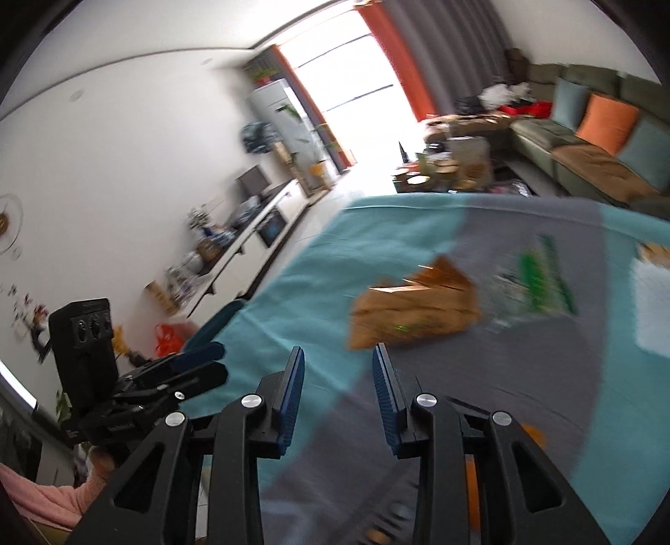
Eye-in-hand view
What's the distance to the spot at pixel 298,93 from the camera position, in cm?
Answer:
281.4cm
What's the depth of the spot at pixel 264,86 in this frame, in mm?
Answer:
2542mm
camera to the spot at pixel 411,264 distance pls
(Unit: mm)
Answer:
246mm
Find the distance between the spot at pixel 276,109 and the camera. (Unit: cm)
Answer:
271.6cm
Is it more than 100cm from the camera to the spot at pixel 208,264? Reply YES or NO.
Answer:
YES
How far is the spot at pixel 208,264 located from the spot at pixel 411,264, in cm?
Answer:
197.6cm
